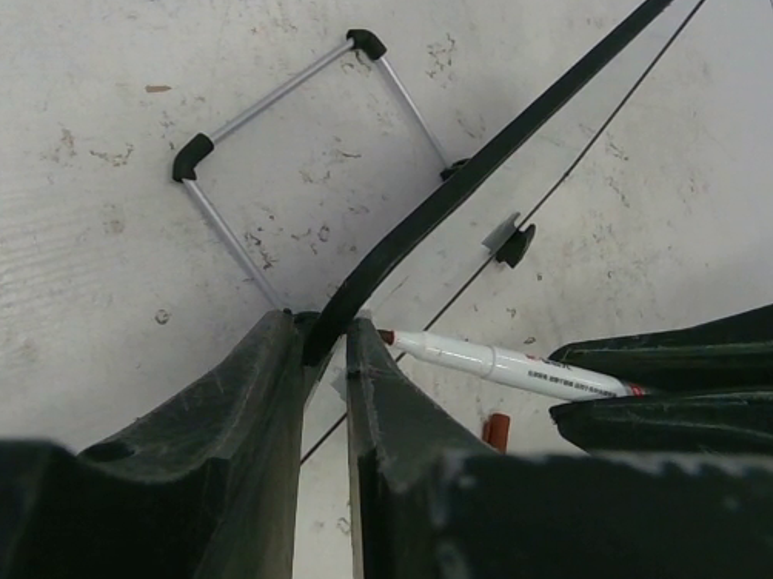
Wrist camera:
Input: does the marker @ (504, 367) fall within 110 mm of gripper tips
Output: yes
